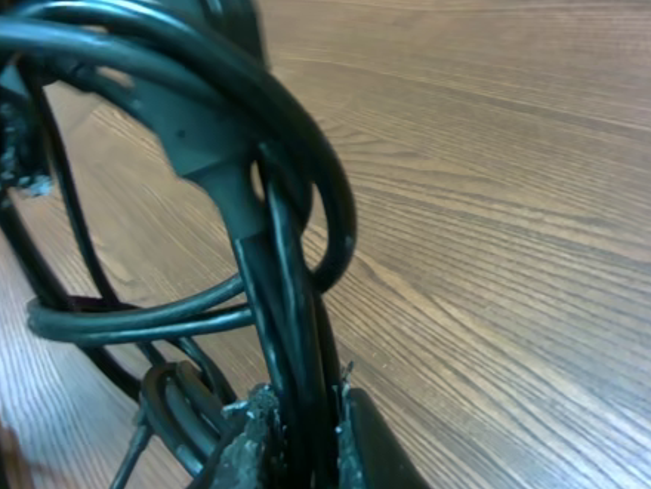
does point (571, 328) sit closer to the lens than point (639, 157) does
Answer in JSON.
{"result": true}
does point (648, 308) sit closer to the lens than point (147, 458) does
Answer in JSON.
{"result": true}
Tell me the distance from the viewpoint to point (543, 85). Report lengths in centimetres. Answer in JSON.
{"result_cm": 46.1}
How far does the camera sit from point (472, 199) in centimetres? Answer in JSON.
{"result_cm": 41.8}
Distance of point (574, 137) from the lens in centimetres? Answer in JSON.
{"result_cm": 41.3}
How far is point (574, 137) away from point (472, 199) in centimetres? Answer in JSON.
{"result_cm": 10.3}
